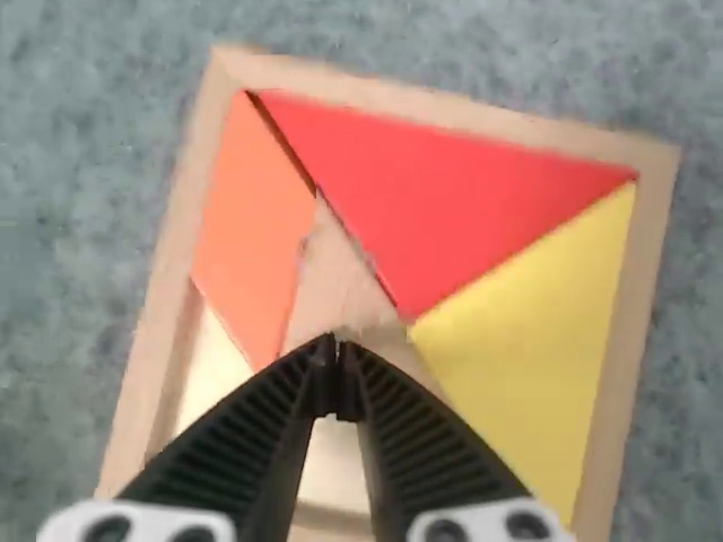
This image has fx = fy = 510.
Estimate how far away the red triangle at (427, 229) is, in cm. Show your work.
Actual size ≈ 5.0 cm
Edge pixels: (409, 317), (448, 131)
Size in pixels = sqrt((448 - 409)^2 + (317 - 131)^2) = 190 px
Distance from the camera = focal length * actual size / size in pixels = 510 * 5.0 / 190 = 13.4 cm
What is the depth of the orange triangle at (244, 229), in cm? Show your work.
Actual size ≈ 2.6 cm
Edge pixels: (203, 219), (300, 243)
Size in pixels = sqrt((300 - 203)^2 + (243 - 219)^2) = 100 px
Distance from the camera = focal length * actual size / size in pixels = 510 * 2.6 / 100 = 13.3 cm
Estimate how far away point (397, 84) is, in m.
0.138
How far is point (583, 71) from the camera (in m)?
0.139
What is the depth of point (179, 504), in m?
0.077
